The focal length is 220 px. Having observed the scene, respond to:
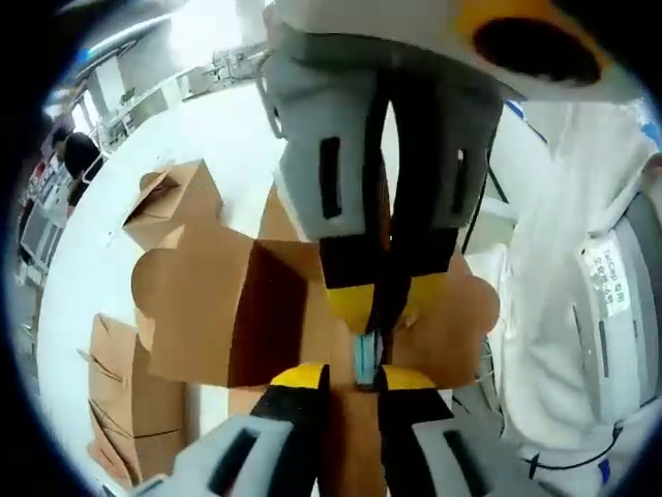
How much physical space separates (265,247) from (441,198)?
11.8cm

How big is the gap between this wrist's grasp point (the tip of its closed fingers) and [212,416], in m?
0.17

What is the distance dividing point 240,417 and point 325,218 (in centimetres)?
7.7

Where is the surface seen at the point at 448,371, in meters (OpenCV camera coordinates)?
(0.055, 0.057, 0.099)

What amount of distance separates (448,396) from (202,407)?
253mm

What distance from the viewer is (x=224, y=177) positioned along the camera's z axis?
29.7 centimetres

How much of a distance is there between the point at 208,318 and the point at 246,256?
0.152ft

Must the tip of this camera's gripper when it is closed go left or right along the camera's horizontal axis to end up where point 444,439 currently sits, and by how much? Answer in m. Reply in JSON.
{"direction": "right", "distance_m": 0.033}

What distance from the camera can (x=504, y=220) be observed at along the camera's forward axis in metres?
0.41

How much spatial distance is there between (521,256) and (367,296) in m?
0.32

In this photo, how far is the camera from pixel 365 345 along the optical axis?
0.12 meters

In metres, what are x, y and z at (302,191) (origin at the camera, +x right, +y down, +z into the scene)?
(-0.013, -0.023, 0.063)

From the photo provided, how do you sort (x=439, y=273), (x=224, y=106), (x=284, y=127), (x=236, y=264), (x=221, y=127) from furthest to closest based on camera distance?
(x=224, y=106) > (x=221, y=127) > (x=236, y=264) > (x=439, y=273) > (x=284, y=127)

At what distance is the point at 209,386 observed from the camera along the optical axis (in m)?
0.17

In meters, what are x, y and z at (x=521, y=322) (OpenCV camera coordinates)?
(0.251, 0.081, 0.230)

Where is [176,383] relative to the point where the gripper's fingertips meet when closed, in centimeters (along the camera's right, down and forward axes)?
(-17.5, 7.2, 2.6)

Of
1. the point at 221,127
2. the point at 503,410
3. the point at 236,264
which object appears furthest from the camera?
the point at 221,127

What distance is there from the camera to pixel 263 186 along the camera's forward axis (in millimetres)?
288

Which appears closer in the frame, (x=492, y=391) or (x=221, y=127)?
(x=492, y=391)

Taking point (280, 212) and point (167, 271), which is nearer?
point (167, 271)

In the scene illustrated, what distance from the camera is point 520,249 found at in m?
0.27

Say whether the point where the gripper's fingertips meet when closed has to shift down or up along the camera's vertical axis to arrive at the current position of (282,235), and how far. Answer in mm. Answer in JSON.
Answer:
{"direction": "up", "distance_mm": 70}

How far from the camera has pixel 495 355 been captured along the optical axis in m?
0.26

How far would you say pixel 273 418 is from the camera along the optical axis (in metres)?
0.06

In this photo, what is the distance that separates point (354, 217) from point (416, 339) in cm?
7.8

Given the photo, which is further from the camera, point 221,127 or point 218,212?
point 221,127

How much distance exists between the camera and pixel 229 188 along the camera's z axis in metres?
0.28
